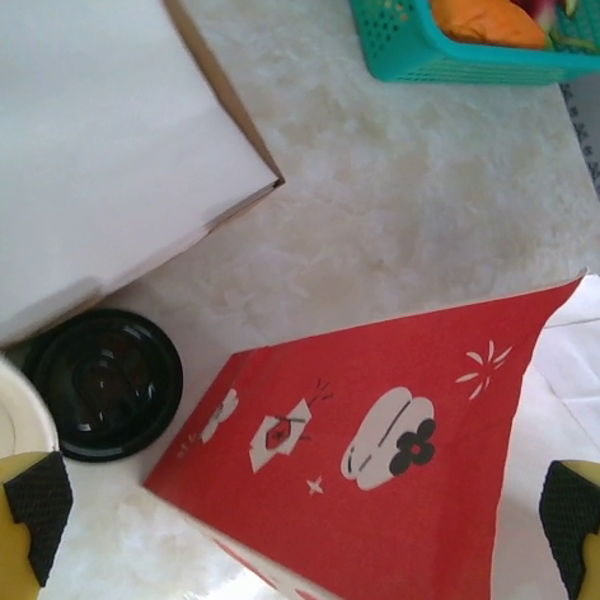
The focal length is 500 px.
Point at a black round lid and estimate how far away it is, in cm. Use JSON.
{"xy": [104, 371], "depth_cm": 30.0}
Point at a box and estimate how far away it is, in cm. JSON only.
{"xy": [337, 459], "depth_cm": 18.8}
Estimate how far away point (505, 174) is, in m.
0.556
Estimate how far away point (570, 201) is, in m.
0.610
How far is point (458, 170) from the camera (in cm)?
51.8
